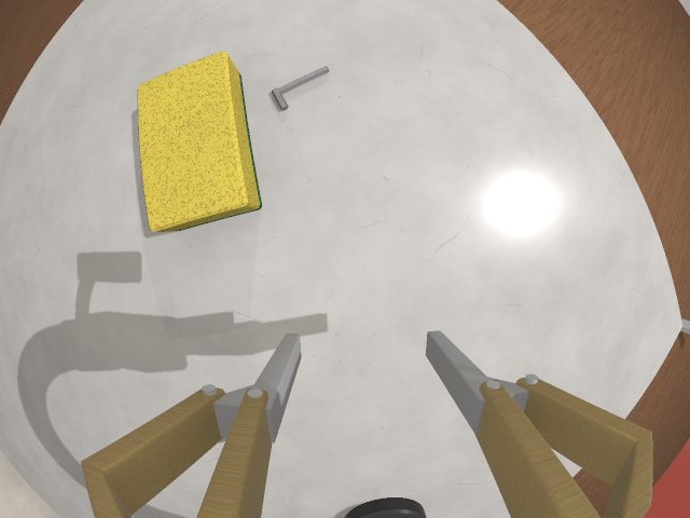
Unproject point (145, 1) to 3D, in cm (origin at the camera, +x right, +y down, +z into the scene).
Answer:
(-20.1, -26.0, 17.4)

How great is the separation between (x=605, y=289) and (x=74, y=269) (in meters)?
0.513

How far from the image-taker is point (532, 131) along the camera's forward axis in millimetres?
202

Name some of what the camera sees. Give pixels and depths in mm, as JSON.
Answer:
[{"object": "sponge", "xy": [195, 146], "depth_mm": 159}, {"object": "hex key", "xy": [293, 84], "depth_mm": 189}]

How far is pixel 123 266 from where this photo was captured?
0.665 feet

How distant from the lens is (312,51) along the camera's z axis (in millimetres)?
191

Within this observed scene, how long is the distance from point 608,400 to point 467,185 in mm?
326

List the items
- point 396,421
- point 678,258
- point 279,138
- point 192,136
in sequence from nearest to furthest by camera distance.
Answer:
point 192,136 < point 279,138 < point 396,421 < point 678,258

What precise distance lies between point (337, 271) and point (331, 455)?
16.6 centimetres

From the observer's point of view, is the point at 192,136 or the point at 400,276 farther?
the point at 400,276

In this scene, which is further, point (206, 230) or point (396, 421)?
point (396, 421)

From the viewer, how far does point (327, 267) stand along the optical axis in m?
0.208

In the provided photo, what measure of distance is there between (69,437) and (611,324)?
0.660 meters

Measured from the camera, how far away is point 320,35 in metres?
0.189

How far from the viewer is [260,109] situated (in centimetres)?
19.5

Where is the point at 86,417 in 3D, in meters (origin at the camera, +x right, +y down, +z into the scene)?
(-0.293, 0.180, 0.217)

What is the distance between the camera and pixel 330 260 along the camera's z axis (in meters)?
0.208

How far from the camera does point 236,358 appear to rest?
21.4 centimetres
